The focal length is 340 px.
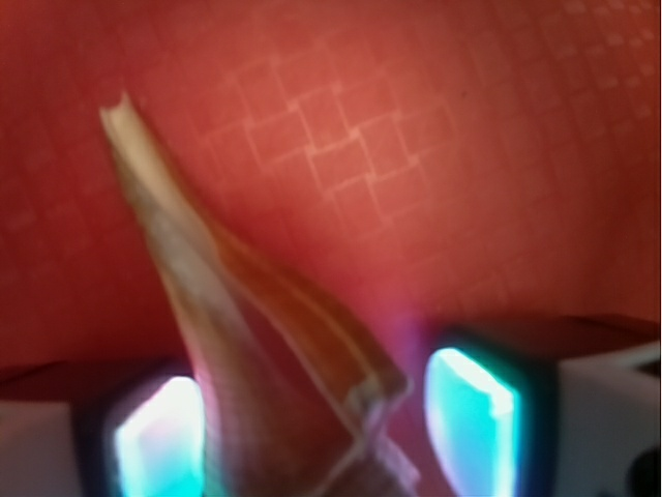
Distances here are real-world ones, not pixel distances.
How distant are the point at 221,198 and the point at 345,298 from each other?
33 mm

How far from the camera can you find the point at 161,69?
6.6 cm

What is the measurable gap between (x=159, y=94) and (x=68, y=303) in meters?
0.047

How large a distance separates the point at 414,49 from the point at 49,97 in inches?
2.96

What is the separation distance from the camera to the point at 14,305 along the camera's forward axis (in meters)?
0.068

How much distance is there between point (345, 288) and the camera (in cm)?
7.2

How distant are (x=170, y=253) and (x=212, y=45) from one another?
42 mm

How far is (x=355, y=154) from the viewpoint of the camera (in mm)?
70

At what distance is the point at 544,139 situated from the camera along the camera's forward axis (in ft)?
0.239

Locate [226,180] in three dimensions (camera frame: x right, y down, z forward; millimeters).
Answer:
(-18, -15, 69)

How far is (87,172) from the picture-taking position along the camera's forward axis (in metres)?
0.066

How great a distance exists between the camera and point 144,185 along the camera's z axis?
66 mm

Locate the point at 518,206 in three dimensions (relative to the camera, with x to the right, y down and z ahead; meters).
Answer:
(0.045, -0.010, 0.074)

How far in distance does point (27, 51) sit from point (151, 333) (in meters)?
0.063

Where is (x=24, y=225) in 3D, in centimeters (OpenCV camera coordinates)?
(-6.0, -0.6, 6.6)

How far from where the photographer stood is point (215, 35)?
0.066 metres

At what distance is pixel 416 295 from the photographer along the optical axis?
7.4cm

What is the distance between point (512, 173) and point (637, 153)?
0.121 feet
